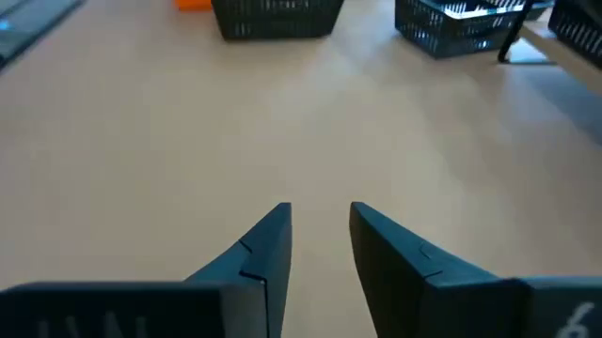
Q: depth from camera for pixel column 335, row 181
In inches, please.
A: Around 8.4in.
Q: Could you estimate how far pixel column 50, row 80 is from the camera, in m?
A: Around 0.285m.
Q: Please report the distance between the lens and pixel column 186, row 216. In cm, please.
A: Around 18.9cm.
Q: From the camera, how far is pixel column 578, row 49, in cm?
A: Around 27.7cm.
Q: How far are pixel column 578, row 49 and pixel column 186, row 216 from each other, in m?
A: Around 0.364m.
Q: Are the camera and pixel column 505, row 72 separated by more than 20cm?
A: Yep.
